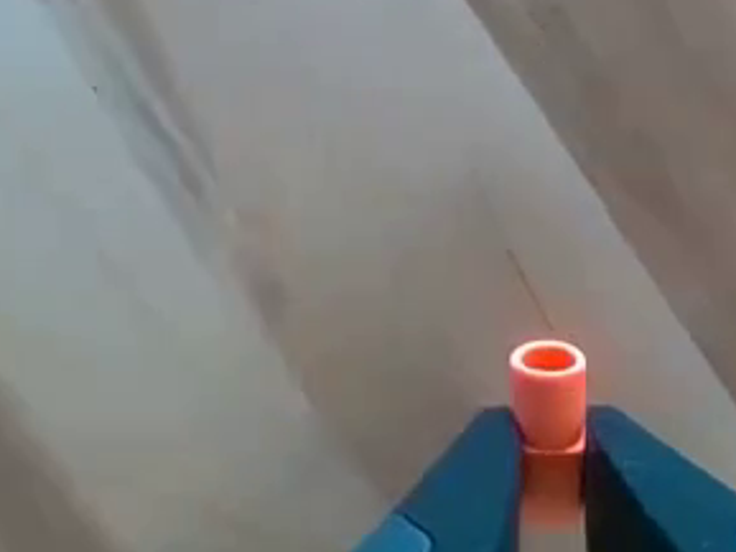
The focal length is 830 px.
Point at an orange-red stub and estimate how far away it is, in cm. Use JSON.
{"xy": [546, 362], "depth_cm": 10.7}
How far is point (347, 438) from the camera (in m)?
0.119
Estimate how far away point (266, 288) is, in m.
0.118
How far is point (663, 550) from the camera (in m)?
0.069
